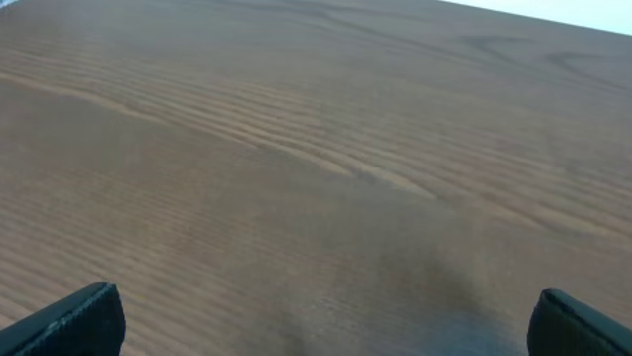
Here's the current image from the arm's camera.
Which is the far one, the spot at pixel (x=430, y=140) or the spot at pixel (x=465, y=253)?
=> the spot at pixel (x=430, y=140)
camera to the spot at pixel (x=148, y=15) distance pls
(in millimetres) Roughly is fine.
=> 506 millimetres
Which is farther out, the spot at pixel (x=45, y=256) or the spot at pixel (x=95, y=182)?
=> the spot at pixel (x=95, y=182)
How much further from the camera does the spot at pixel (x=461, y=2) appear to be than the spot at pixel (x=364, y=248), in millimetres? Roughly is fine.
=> 278 millimetres
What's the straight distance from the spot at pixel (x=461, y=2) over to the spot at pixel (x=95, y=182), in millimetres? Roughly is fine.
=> 483 millimetres
